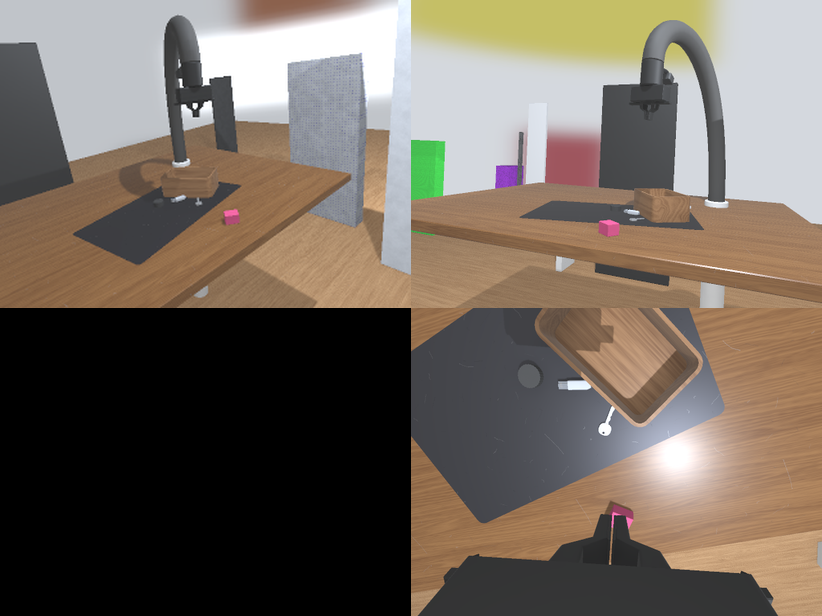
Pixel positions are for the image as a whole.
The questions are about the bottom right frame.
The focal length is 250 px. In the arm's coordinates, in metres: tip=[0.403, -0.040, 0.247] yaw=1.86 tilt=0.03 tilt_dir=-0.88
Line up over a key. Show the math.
Key: pixel (606, 425)
Where the gripper would land: (624, 427)
Offset right in the image ~ -0.029 m
Offset up in the image ~ 0.001 m
Image right, in the arm's axes = (cos(yaw), sin(yaw)) = (cos(1.86), sin(1.86)) = (-0.285, 0.958)
Image up, in the arm's axes = (-sin(yaw), cos(yaw)) = (-0.958, -0.285)
Move = offset right * image right + offset up * image up = -0.029 * (-0.285, 0.958) + 0.001 * (-0.958, -0.285) = (0.007, -0.028) m
Target = tip + move = (0.403, -0.040) + (0.007, -0.028) = (0.410, -0.068) m
Distance to move = sqrt(0.007**2 + (-0.028)**2) = 0.029 m
Lined up to begin with (within 0.02 m)? 0.029 >= 0.02, so no
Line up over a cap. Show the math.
Cap: pixel (530, 376)
Where the gripper would land: (624, 427)
Offset right in the image ~ -0.149 m
Offset up in the image ~ 0.072 m
Image right, in the arm's axes = (cos(yaw), sin(yaw)) = (cos(1.86), sin(1.86)) = (-0.285, 0.958)
Image up, in the arm's axes = (-sin(yaw), cos(yaw)) = (-0.958, -0.285)
Move = offset right * image right + offset up * image up = -0.149 * (-0.285, 0.958) + 0.072 * (-0.958, -0.285) = (-0.027, -0.163) m
Target = tip + move = (0.403, -0.040) + (-0.027, -0.163) = (0.376, -0.203) m
Distance to move = sqrt((-0.027)**2 + (-0.163)**2) = 0.165 m
Lined up to begin with (within 0.02 m)? 0.165 >= 0.02, so no
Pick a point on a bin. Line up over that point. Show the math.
Bin: pixel (623, 355)
Where the gripper would land: (624, 427)
Offset right in the image ~ -0.008 m
Offset up in the image ~ 0.111 m
Image right, in the arm's axes = (cos(yaw), sin(yaw)) = (cos(1.86), sin(1.86)) = (-0.285, 0.958)
Image up, in the arm's axes = (-sin(yaw), cos(yaw)) = (-0.958, -0.285)
Move = offset right * image right + offset up * image up = -0.008 * (-0.285, 0.958) + 0.111 * (-0.958, -0.285) = (-0.104, -0.039) m
Target = tip + move = (0.403, -0.040) + (-0.104, -0.039) = (0.299, -0.079) m
Distance to move = sqrt((-0.104)**2 + (-0.039)**2) = 0.111 m
Lined up to begin with (within 0.02 m)? 0.111 >= 0.02, so no
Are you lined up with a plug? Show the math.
Plug: pixel (574, 385)
Where the gripper would land: (624, 427)
Offset right in the image ~ -0.081 m
Offset up in the image ~ 0.063 m
Image right, in the arm's axes = (cos(yaw), sin(yaw)) = (cos(1.86), sin(1.86)) = (-0.285, 0.958)
Image up, in the arm's axes = (-sin(yaw), cos(yaw)) = (-0.958, -0.285)
Move = offset right * image right + offset up * image up = -0.081 * (-0.285, 0.958) + 0.063 * (-0.958, -0.285) = (-0.037, -0.096) m
Target = tip + move = (0.403, -0.040) + (-0.037, -0.096) = (0.366, -0.136) m
Distance to move = sqrt((-0.037)**2 + (-0.096)**2) = 0.103 m
Lined up (within 0.02 m)? 0.103 >= 0.02, so no
